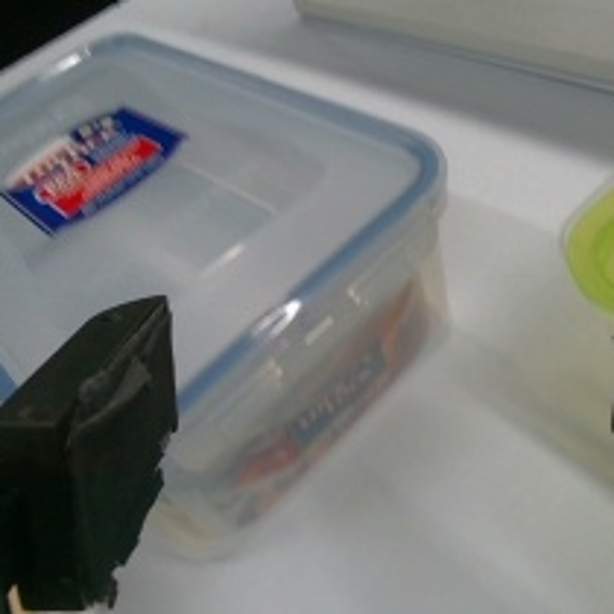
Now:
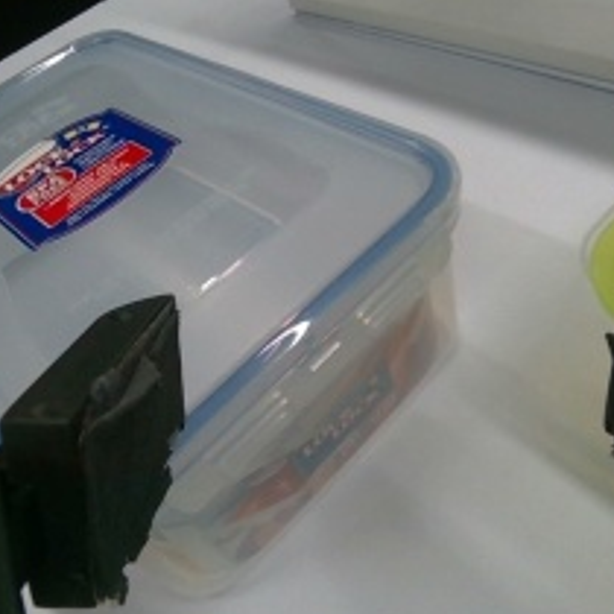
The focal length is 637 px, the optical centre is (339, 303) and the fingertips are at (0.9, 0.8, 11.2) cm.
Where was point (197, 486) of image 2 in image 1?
[200, 446]
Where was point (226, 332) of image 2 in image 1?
[223, 311]
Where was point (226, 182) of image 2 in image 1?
[227, 175]
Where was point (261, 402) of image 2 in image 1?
[259, 371]
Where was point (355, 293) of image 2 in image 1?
[345, 275]
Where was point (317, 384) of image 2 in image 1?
[311, 357]
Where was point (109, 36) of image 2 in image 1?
[122, 39]
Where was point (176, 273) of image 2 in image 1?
[178, 260]
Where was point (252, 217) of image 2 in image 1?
[250, 207]
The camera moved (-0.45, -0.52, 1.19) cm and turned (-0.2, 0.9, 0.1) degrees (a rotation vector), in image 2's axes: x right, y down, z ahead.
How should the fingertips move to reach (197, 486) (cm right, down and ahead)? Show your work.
Match in image 1: (200, 446)
Lens distortion: small
Without the rotation = (200, 446) rotated by (0.2, -0.9, -0.1) degrees = (190, 444)
Parallax in y = 444 - 486 = -42 px
Pixels from centre = 444 - 303 = 141 px
Depth = (focal length * move down - pixels from centre * move ahead) / parallax = (637 * (-0.52) - 141 * 1.19) / (-42) = (-331.24 - 167.79) / (-42) = -499.03 / (-42) = 11.9 cm
Right of the camera = (x - centre x) * depth / focal length = (197 - 339) * 11.9 / 637 = -2.7 cm
Down from the camera = (y - centre y) * depth / focal length = (486 - 303) * 11.9 / 637 = 3.4 cm
Offset = (right, down, depth) - fingertips = (-2.7, 3.4, 11.9) - (0.9, 0.8, 11.2) = (-3.6, 2.6, 0.7) cm
Between the fingers? no
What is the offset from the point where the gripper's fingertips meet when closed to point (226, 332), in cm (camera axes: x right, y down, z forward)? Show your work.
Match in image 1: (223, 311)
Lens distortion: small
Without the rotation = (223, 311) rotated by (0.2, -0.9, -0.1) degrees = (213, 309)
Parallax in y = 309 - 332 = -23 px
Pixels from centre = 309 - 303 = 6 px
Depth = (focal length * move down - pixels from centre * move ahead) / parallax = (637 * (-0.52) - 6 * 1.19) / (-23) = (-331.24 - 7.14) / (-23) = -338.38 / (-23) = 14.7 cm
Right of the camera = (x - centre x) * depth / focal length = (226 - 339) * 14.7 / 637 = -2.6 cm
Down from the camera = (y - centre y) * depth / focal length = (332 - 303) * 14.7 / 637 = 0.7 cm
Offset = (right, down, depth) - fingertips = (-2.6, 0.7, 14.7) - (0.9, 0.8, 11.2) = (-3.5, -0.1, 3.5) cm
Between the fingers? no
